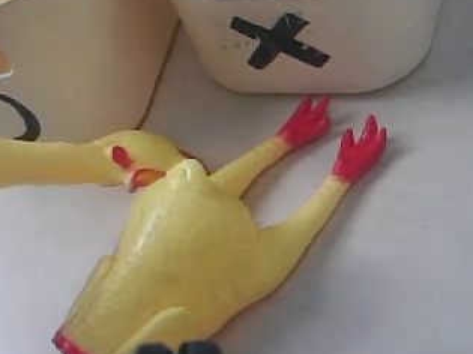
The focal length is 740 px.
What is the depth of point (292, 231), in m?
0.41
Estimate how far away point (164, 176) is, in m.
0.41
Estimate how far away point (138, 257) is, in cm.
37.0
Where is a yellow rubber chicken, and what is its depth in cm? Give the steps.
Position in the image: (194, 261)
Opposite edges: (167, 174), (267, 293)
Size in pixels = sqrt((267 - 167)**2 + (293 - 174)**2) = 155 px
True size ~ 8.3 cm
Distance from the camera = focal length * true size / size in pixels = 740 * 8.3 / 155 = 39.6 cm
